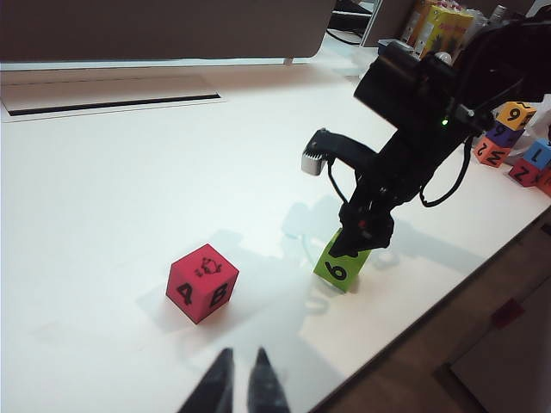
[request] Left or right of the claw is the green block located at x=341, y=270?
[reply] right
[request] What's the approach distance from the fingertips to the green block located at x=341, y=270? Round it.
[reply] 13 in
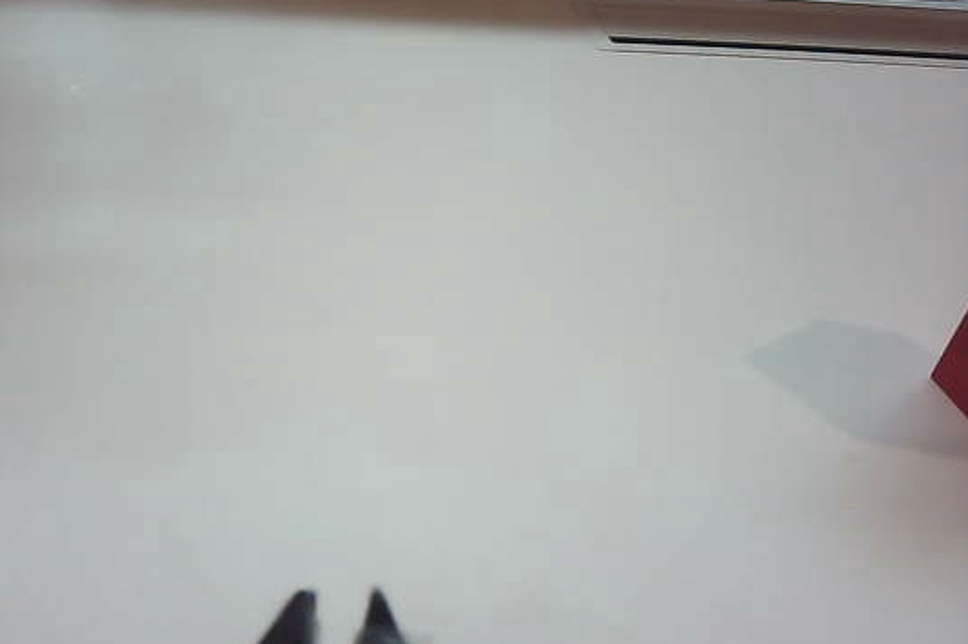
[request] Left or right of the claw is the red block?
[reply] right
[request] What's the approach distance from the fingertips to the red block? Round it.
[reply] 8 in
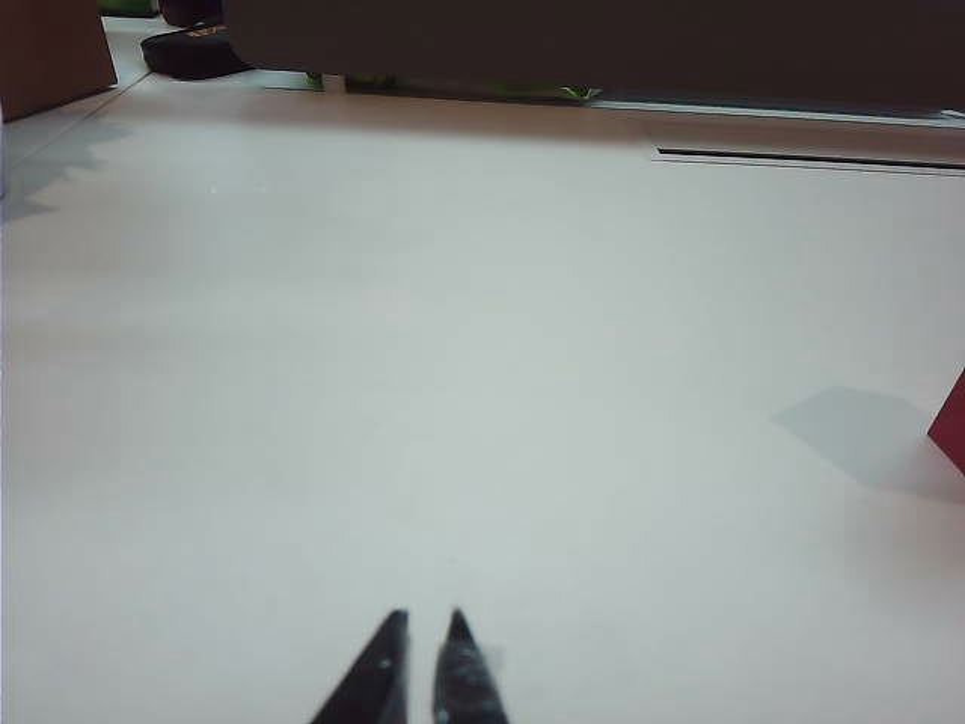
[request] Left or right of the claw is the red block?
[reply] right
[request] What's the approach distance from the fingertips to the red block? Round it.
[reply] 8 in
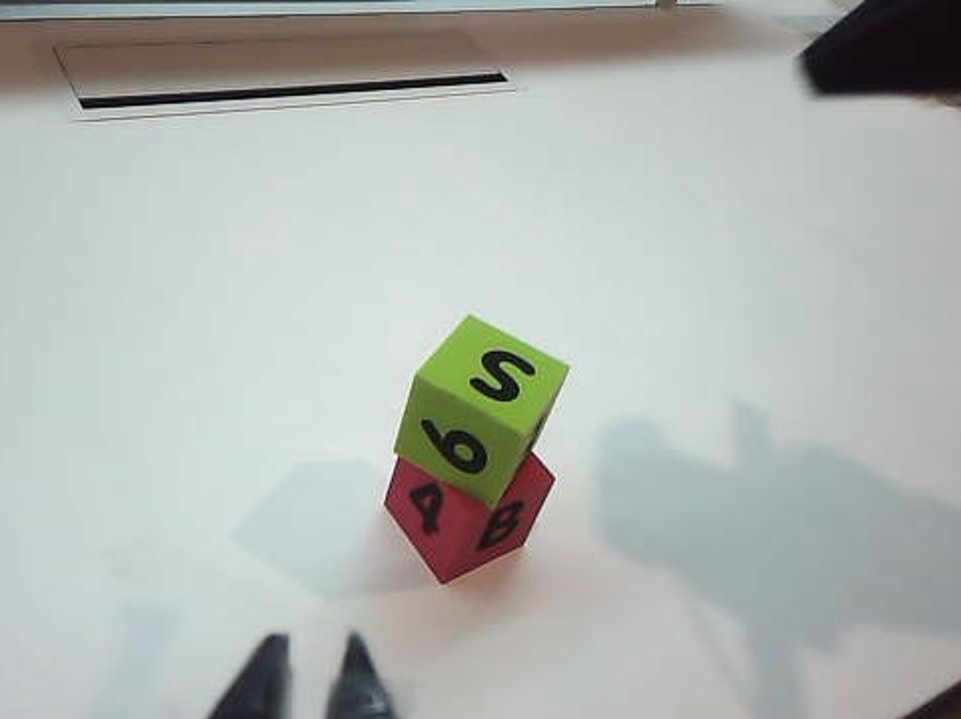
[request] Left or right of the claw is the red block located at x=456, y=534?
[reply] right
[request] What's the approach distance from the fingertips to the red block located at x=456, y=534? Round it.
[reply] 9 in
